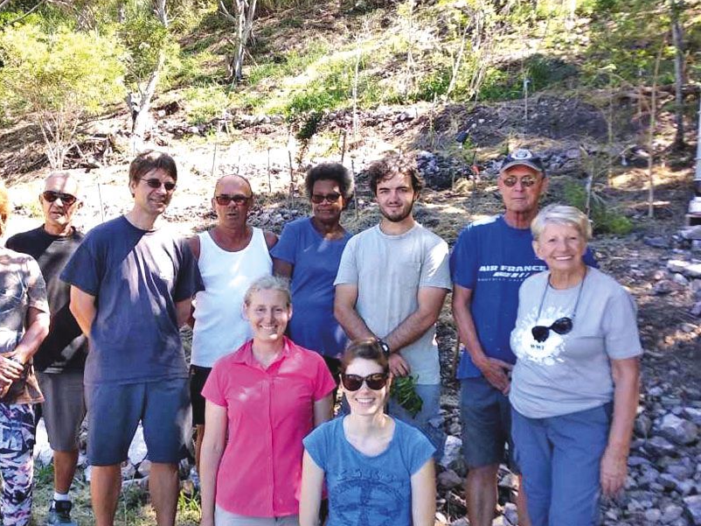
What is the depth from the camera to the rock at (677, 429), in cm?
457.0
